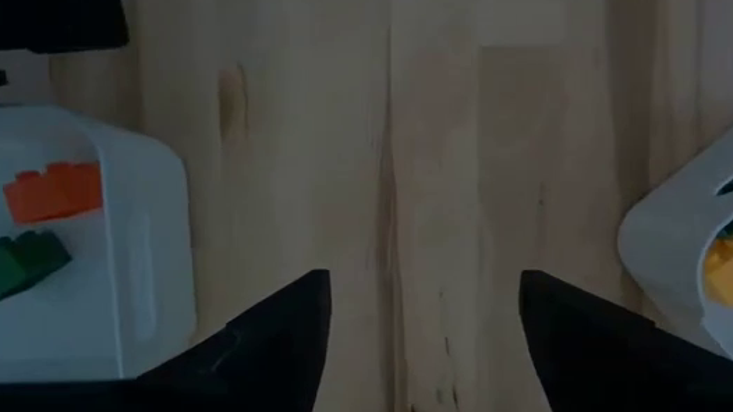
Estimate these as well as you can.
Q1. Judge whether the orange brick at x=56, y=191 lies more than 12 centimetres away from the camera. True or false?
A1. True

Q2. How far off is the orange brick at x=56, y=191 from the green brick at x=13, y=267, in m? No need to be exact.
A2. 0.04

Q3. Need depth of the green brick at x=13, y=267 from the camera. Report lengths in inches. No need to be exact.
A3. 9

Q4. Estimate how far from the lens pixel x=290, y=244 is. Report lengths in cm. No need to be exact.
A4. 25

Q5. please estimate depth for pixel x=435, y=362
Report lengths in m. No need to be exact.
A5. 0.25

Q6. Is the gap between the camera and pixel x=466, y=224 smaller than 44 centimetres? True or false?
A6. True

